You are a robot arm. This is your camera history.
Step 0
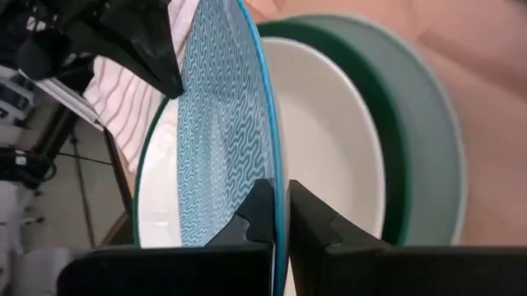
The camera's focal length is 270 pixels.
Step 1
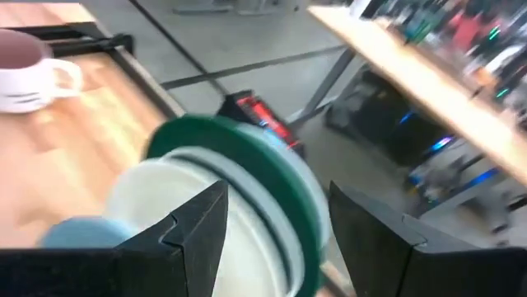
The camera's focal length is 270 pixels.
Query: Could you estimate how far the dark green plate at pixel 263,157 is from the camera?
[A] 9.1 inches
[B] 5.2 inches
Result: A
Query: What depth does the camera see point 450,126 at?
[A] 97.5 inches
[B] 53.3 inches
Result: B
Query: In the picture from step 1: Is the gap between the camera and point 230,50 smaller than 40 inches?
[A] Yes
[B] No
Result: B
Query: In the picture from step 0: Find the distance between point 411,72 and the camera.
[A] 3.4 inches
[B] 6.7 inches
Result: B
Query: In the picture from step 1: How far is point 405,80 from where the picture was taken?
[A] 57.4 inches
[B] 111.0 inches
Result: A
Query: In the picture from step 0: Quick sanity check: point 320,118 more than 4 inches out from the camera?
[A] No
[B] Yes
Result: B
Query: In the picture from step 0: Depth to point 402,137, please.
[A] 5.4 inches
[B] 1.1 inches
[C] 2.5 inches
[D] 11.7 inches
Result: A
